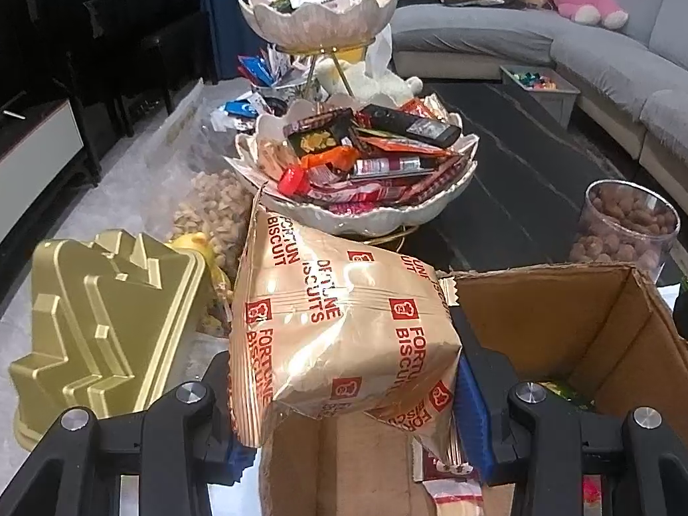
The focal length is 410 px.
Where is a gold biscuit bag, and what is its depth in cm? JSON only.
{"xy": [340, 325], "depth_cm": 8.6}
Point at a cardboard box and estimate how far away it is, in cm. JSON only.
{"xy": [595, 328], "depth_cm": 26.8}
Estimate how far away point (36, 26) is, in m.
1.095
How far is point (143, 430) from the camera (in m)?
0.063
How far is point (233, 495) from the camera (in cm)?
25.2
